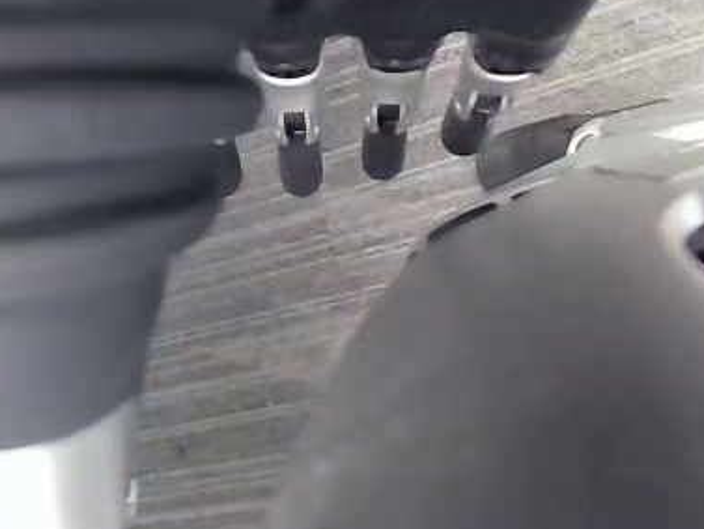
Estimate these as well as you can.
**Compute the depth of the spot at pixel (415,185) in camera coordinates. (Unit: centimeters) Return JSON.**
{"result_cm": 59.5}

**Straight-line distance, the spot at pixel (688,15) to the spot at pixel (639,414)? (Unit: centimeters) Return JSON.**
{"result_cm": 55.7}

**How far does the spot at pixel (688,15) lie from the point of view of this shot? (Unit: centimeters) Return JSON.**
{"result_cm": 51.0}

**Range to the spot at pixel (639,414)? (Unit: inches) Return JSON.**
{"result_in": 3.0}

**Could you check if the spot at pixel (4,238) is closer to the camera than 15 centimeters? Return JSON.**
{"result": true}

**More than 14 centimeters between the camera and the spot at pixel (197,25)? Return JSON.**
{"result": false}

